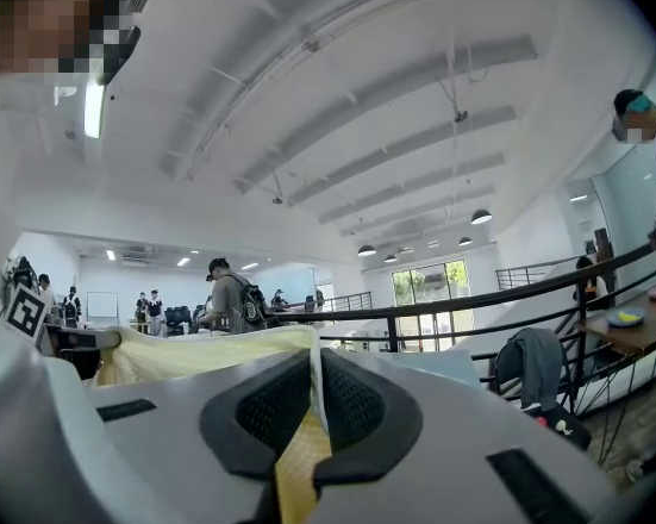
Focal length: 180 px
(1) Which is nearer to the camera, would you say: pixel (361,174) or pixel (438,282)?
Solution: Pixel (361,174) is closest.
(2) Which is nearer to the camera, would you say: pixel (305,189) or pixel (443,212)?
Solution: Pixel (305,189) is closest.
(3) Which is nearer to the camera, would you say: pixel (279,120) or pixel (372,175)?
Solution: Pixel (279,120) is closest.
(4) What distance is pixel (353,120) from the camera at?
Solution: 7.3ft or so.
